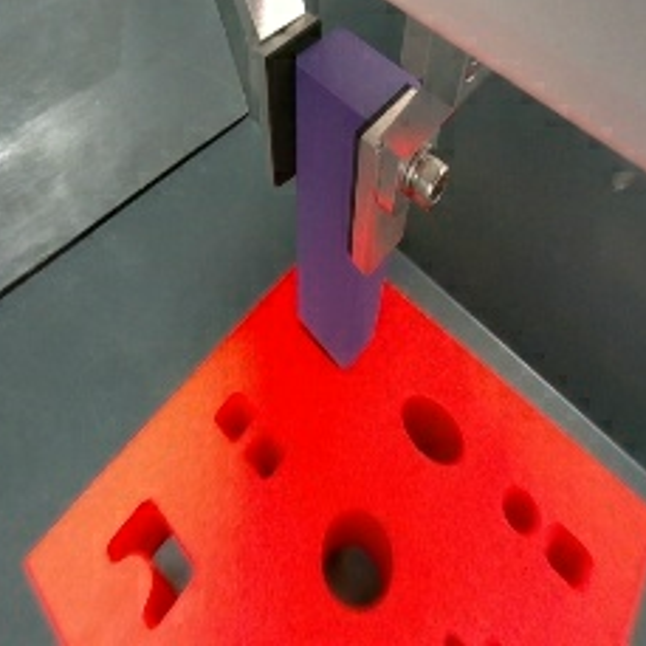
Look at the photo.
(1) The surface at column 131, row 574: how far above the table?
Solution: 50 mm
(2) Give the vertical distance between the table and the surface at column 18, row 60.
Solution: 86 mm
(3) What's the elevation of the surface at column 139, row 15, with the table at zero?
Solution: 78 mm
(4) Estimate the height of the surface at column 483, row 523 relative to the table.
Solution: 49 mm
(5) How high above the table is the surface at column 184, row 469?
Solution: 50 mm
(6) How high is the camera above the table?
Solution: 282 mm
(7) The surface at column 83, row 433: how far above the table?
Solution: 0 mm
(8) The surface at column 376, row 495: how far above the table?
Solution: 49 mm
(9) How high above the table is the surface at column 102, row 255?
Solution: 0 mm
